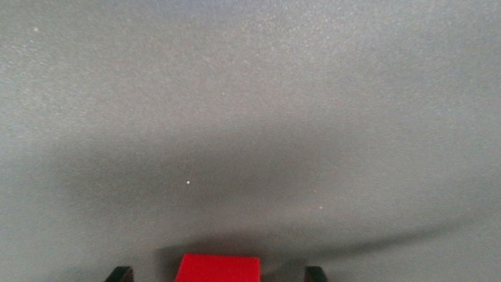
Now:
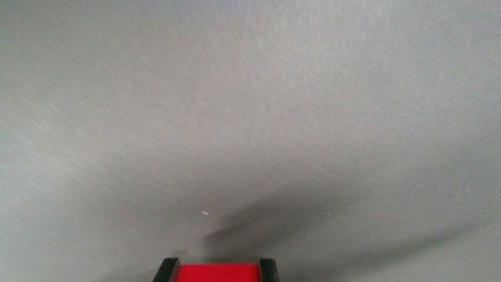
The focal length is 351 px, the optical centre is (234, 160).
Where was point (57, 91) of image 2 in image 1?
[48, 12]
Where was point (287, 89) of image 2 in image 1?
[308, 63]
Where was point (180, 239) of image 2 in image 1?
[158, 205]
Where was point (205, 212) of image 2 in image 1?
[192, 181]
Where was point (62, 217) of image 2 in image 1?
[31, 157]
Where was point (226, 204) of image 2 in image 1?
[216, 176]
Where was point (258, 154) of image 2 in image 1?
[262, 128]
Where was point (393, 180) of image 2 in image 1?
[398, 183]
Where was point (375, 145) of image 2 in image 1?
[388, 142]
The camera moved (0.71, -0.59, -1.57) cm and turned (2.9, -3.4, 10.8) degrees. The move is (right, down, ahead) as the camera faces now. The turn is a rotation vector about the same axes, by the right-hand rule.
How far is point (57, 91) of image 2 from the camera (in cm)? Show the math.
In image 1: (48, 12)
Lens distortion: small
With the camera's turn undone = (48, 12) rotated by (-2.9, 3.4, -10.8) degrees = (55, 70)
Shift in y = 70 - 91 = -21 px
Pixels from centre = 70 - 160 = -90 px
Depth = (focal length * move down - pixels from centre * move ahead) / shift = (351 * (-0.59) - (-90) * (-1.57)) / (-21) = (-207.09 - 141.3) / (-21) = -348.39 / (-21) = 16.6 cm
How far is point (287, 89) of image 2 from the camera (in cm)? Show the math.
In image 1: (308, 63)
Lens distortion: small
With the camera's turn undone = (308, 63) rotated by (-2.9, 3.4, -10.8) degrees = (311, 67)
Shift in x = 311 - 287 = 24 px
Pixels from centre = 311 - 234 = 77 px
Depth = (focal length * move right - pixels from centre * move ahead) / shift = (351 * 0.71 - 77 * (-1.57)) / 24 = (249.21 - (-120.89)) / 24 = 370.1 / 24 = 15.4 cm
